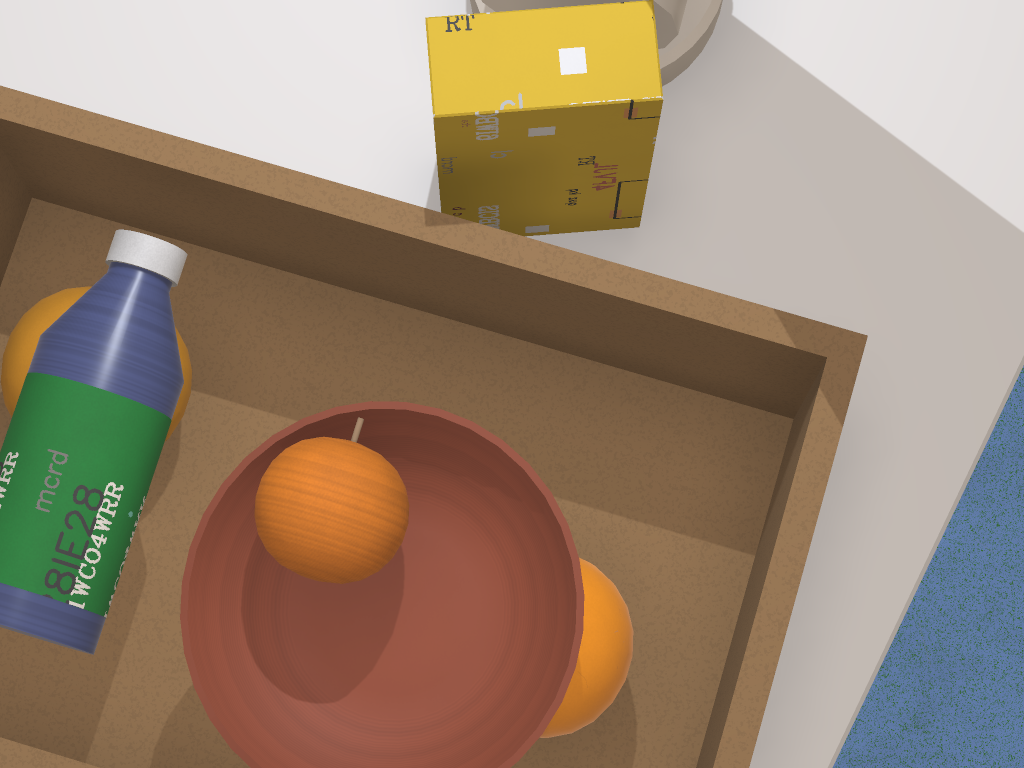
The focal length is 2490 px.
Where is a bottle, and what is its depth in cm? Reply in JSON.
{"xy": [88, 445], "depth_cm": 95.4}
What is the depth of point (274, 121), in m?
1.13
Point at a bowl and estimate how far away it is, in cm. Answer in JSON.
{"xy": [401, 632], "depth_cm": 99.4}
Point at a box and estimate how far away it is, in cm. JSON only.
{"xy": [546, 115], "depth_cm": 95.4}
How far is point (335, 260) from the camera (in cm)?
106.2
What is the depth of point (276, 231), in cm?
104.4
